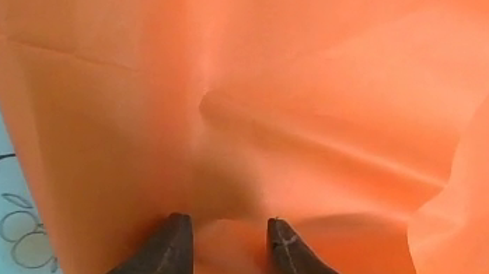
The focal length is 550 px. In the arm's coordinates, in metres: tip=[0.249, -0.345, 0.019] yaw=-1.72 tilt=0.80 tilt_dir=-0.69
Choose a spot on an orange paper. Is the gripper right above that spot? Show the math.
Orange paper: at (320, 24)
Spot straight below the gripper: (219, 221)
Error right in the picture ≈ 0.028 m
Error up in the picture ≈ 0.054 m
Picture right, in the arm's axes = (cos(yaw), sin(yaw)) = (cos(-1.72), sin(-1.72)) = (-0.149, -0.989)
Picture up, in the arm's axes = (-sin(yaw), cos(yaw)) = (0.989, -0.149)
Move = error right · picture right + error up · picture up = 0.028 · (-0.149, -0.989) + 0.054 · (0.989, -0.149) = (0.049, -0.036) m
New position = tip + move = (0.249, -0.345) + (0.049, -0.036) = (0.298, -0.381) m
Length of the move = √(0.049² + (-0.036)²) = 0.061 m
Lined up (within 0.02 m)? 0.061 ≥ 0.02, so no
